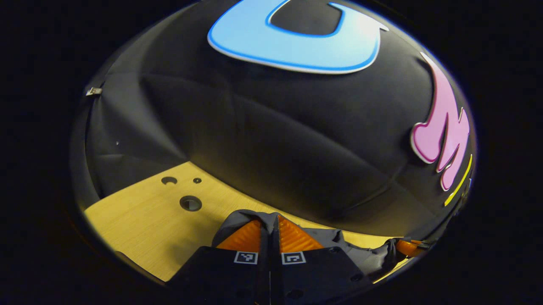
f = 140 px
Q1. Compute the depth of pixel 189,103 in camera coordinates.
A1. 0.215 m

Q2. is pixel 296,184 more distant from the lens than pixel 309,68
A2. Yes

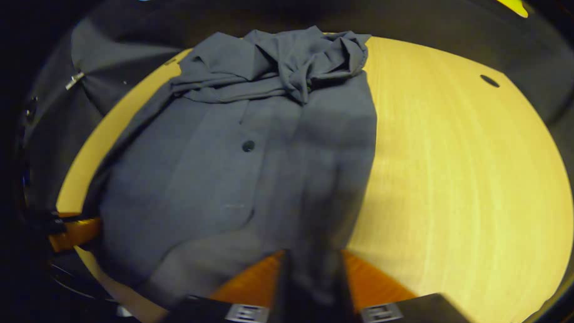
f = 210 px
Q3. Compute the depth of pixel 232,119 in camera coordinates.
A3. 0.239 m

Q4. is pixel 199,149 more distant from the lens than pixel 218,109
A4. No

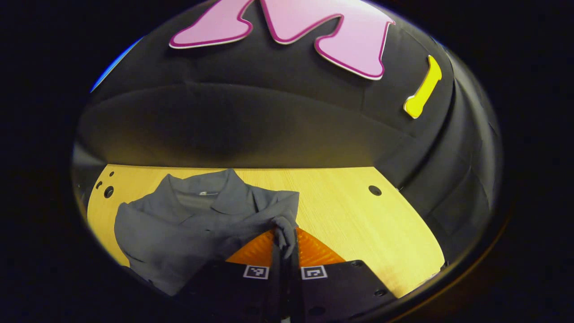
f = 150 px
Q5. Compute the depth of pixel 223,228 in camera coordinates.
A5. 0.224 m

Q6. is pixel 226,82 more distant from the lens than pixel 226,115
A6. No

